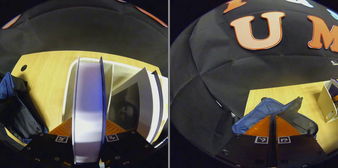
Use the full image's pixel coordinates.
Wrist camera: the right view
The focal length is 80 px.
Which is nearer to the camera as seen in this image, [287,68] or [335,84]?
[335,84]

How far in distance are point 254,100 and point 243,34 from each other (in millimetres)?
558

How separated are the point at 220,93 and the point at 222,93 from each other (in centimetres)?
1.5

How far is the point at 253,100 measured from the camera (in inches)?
24.01

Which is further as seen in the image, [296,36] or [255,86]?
[255,86]

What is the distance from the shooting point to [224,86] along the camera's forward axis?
1.964 feet

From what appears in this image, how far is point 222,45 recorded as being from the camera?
417 millimetres

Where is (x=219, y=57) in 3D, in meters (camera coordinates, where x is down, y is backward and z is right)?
(-0.211, -0.458, -0.257)

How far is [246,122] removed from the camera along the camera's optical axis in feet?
1.074

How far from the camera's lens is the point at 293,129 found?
0.074 metres

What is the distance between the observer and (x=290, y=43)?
354 mm

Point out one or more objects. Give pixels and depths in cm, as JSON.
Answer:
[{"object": "schoolbag", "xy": [264, 109], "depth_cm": 36.8}, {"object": "bookshelf", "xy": [327, 105], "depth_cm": 25.0}]

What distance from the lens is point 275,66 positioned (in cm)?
51.1

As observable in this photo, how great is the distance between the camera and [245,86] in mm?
679

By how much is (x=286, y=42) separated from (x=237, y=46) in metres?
0.313

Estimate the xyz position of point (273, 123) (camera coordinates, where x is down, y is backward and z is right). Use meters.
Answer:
(0.073, -0.102, 0.028)

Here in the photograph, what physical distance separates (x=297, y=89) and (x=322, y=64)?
1.119 ft

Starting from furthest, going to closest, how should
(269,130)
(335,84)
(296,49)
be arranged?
1. (296,49)
2. (335,84)
3. (269,130)
